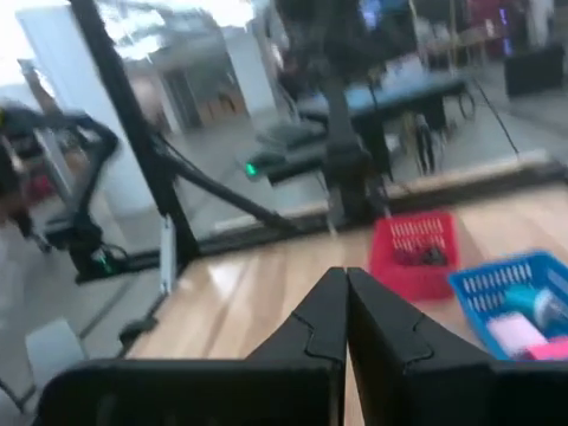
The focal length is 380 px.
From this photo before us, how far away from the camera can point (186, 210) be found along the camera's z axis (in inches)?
31.47

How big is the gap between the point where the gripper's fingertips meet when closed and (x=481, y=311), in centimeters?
38.4

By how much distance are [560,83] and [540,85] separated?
0.210 meters

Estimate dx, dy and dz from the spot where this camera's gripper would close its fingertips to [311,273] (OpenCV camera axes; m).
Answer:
(0.029, 0.081, 0.521)

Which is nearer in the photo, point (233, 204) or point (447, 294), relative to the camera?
point (447, 294)

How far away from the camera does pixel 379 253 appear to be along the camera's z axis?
541mm

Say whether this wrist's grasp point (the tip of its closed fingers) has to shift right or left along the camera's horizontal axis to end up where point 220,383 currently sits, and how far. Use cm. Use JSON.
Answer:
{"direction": "left", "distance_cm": 2.4}

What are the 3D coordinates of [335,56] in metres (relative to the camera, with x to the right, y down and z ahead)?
(0.067, -0.203, 0.494)

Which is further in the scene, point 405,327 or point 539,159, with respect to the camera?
point 539,159

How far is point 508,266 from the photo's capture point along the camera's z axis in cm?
40.9

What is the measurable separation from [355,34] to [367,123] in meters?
0.674

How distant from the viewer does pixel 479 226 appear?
601 mm

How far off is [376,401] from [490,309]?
412 millimetres

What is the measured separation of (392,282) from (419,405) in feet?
1.438

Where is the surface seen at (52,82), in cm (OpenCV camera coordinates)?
(-187.4, -106.2, 322.9)

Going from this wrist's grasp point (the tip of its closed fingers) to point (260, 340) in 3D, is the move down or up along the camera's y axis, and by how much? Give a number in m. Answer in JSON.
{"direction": "down", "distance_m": 0.150}

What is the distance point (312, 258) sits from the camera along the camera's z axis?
676 mm

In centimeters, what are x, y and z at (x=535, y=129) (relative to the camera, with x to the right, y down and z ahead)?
(217.6, -72.2, 316.7)

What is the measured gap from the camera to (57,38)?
3132 mm

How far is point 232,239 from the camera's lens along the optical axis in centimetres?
81.2

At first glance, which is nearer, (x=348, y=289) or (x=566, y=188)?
(x=348, y=289)

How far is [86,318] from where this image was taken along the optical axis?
0.731 m

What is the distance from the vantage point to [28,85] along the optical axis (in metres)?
3.189

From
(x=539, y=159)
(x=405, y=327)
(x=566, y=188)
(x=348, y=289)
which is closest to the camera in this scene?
(x=405, y=327)

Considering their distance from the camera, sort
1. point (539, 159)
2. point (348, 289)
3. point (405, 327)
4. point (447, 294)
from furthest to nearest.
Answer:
1. point (539, 159)
2. point (447, 294)
3. point (348, 289)
4. point (405, 327)

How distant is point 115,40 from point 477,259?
702mm

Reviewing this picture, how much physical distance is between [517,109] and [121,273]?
405.8 cm
